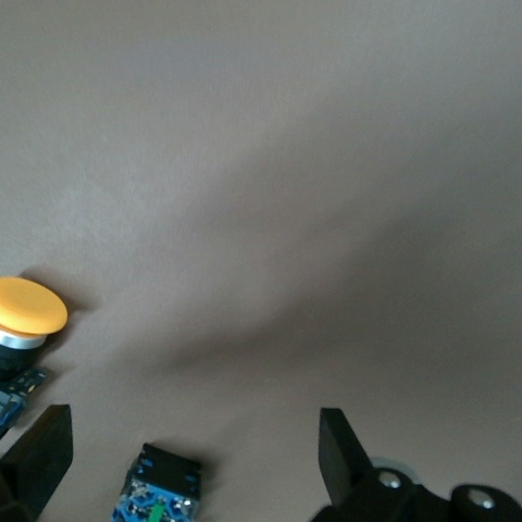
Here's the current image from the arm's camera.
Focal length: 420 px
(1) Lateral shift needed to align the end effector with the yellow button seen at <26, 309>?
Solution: left by 7.4 cm
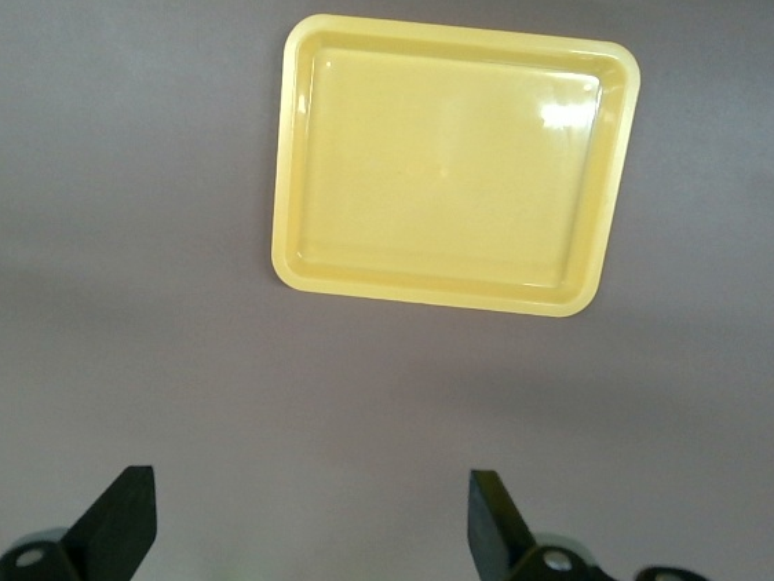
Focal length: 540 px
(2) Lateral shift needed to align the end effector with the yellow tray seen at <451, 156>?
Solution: right by 11.5 cm
